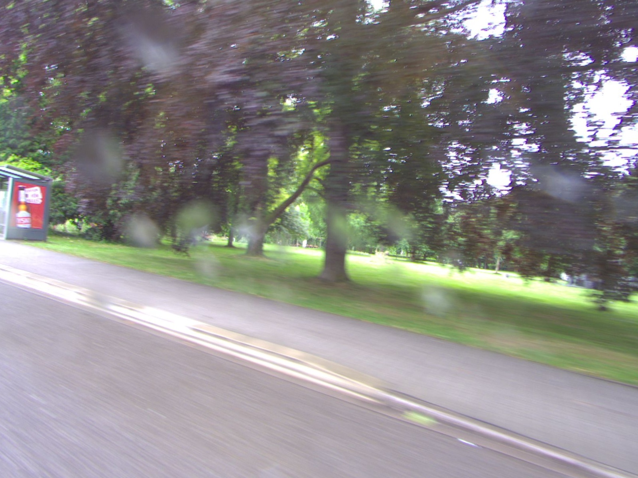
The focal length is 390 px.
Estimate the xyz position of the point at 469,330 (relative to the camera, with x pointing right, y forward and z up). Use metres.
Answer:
(2.91, 7.79, -1.71)

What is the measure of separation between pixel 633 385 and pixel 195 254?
19122mm

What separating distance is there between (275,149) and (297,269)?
13868mm

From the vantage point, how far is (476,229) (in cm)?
1827

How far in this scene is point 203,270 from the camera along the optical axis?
13.1 meters

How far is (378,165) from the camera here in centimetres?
691

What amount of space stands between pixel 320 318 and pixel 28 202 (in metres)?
14.4

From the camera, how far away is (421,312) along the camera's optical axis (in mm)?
9364

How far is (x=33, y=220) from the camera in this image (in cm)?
1542

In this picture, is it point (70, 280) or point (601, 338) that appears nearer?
point (70, 280)

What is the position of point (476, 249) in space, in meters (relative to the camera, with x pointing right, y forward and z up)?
(7.03, 18.07, -0.49)

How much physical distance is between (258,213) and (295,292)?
13196mm

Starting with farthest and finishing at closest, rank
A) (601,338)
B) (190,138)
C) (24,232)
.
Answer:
(24,232)
(601,338)
(190,138)

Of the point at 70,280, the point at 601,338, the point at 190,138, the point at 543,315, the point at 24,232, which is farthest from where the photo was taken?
the point at 24,232

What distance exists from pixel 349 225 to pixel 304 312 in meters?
5.45

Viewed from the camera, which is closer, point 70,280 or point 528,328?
point 70,280

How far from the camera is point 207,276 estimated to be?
11334mm

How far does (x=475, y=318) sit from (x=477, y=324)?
1.00 metres

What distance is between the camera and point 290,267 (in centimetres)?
2021

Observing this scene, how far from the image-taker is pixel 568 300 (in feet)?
61.6

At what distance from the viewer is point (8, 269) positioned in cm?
866

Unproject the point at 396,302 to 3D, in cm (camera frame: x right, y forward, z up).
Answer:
(197, 1014, -158)

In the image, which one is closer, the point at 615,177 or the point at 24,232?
the point at 615,177
